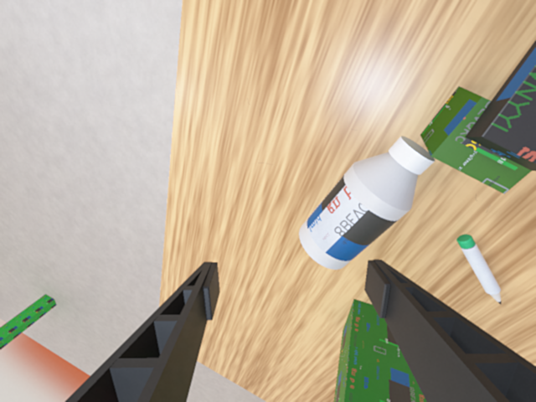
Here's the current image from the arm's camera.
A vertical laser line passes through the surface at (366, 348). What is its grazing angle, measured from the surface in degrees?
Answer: 0 degrees.
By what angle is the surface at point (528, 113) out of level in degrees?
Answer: 18 degrees.
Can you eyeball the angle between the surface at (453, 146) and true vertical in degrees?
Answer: 90 degrees.
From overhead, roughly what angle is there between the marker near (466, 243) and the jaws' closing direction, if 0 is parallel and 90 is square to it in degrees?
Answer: 53 degrees.
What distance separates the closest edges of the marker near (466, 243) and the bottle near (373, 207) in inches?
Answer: 3in.
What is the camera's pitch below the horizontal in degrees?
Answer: 54 degrees.
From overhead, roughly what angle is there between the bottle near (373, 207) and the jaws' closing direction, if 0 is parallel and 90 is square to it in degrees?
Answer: 61 degrees.
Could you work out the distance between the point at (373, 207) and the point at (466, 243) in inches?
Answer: 4in.
